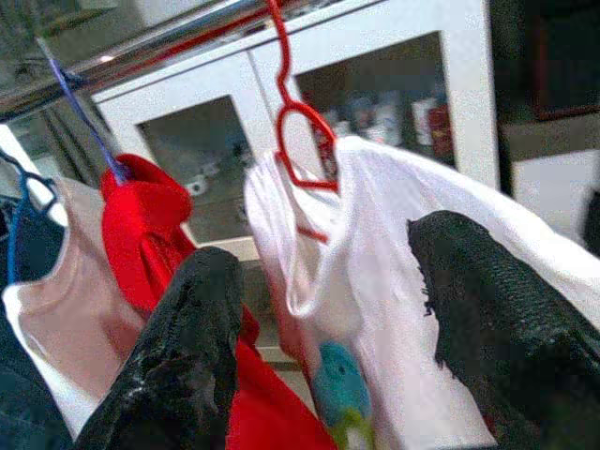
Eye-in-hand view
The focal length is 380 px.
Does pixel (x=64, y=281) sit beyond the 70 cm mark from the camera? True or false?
False.
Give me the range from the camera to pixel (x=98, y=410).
5.9 cm.
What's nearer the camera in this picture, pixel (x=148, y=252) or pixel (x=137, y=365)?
Pixel (x=137, y=365).
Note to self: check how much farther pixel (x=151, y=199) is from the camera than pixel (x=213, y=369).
18.1 cm.
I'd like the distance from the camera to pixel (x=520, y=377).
6.2 cm.
